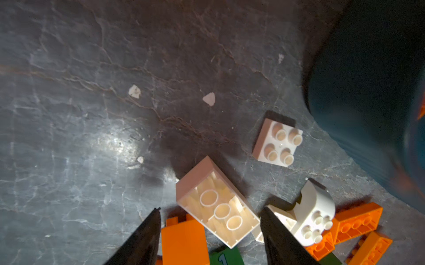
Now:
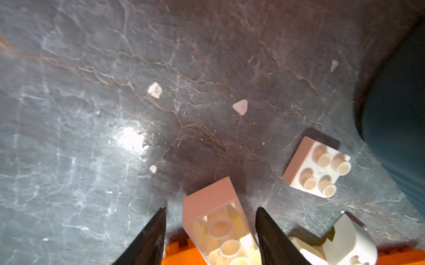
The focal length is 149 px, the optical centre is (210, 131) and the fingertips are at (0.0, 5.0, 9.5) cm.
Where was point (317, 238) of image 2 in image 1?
[289, 204]
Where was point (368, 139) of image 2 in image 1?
[315, 115]
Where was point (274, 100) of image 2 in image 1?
[236, 90]
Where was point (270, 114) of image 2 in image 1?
[234, 103]
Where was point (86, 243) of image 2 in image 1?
[86, 234]
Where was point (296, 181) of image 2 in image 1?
[262, 155]
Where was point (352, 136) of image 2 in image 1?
[304, 114]
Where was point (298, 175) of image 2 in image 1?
[262, 150]
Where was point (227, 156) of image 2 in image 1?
[203, 141]
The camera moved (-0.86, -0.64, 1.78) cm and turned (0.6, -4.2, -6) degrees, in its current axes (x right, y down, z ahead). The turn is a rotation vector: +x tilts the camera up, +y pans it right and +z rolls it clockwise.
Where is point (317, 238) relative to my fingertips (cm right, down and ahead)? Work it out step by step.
Match in image 1: (289, 204)
Lens distortion: small
With the camera's turn undone = (289, 204) rotated by (-0.6, 4.2, 6) degrees = (295, 218)
Shift in x = 295 − 317 = -22 px
Pixels from centre = 295 − 210 = 85 px
Depth = (focal length × move right − pixels from centre × move ahead) ÷ shift = (149 × (-0.86) − 85 × 1.78) ÷ (-22) = (-128.14 − 151.3) ÷ (-22) = -279.44 ÷ (-22) = 12.7 cm
Right of the camera ≈ 9.1 cm
Down from the camera ≈ 8.6 cm
Offset = (right, down, depth) − fingertips = (9.1, 8.6, 12.7) − (0.0, 5.0, 9.5) = (9.1, 3.6, 3.2) cm
Between the fingers? no
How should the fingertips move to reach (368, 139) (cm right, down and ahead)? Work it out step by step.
Match in image 1: (315, 115)
Lens distortion: small
With the camera's turn undone = (315, 115) rotated by (-0.6, 4.2, 6) degrees = (333, 128)
Shift in x = 333 − 368 = -35 px
Pixels from centre = 333 − 210 = 123 px
Depth = (focal length × move right − pixels from centre × move ahead) ÷ shift = (149 × (-0.86) − 123 × 1.78) ÷ (-35) = (-128.14 − 218.94) ÷ (-35) = -347.08 ÷ (-35) = 9.9 cm
Right of the camera = (x − centre x) × depth ÷ focal length = (368 − 210) × 9.9 ÷ 149 = 10.5 cm
Down from the camera = (y − centre y) × depth ÷ focal length = (139 − 131) × 9.9 ÷ 149 = 0.5 cm
Offset = (right, down, depth) − fingertips = (10.5, 0.5, 9.9) − (0.0, 5.0, 9.5) = (10.5, -4.5, 0.4) cm
Between the fingers? no
